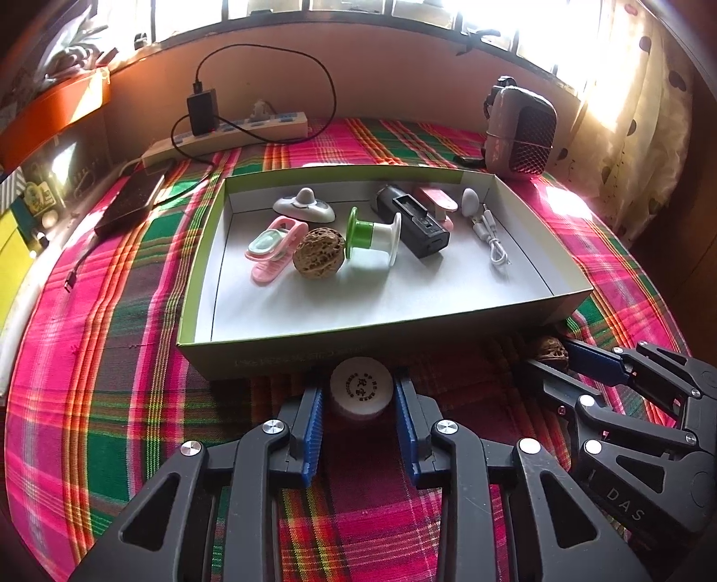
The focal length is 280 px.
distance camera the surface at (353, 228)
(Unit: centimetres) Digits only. 15.6
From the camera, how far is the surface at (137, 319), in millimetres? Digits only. 137
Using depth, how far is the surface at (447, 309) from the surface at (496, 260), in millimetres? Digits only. 63
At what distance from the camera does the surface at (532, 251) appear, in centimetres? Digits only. 19.3
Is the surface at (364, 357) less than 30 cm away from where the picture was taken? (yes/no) Yes
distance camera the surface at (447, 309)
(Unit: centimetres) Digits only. 15.9
